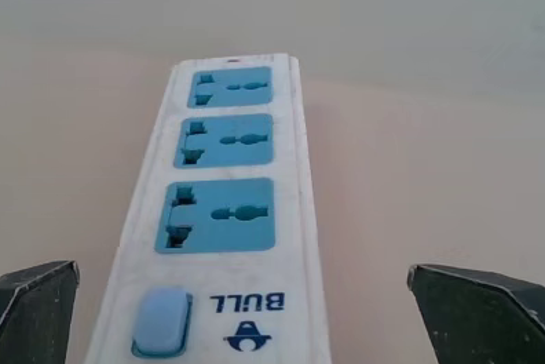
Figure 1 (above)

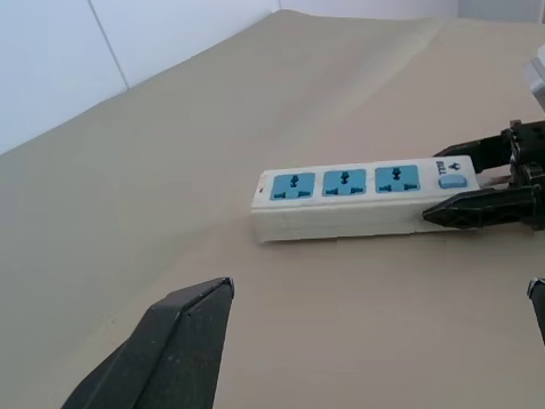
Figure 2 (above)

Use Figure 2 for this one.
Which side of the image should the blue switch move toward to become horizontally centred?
left

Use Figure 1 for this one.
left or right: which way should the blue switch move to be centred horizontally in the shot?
right

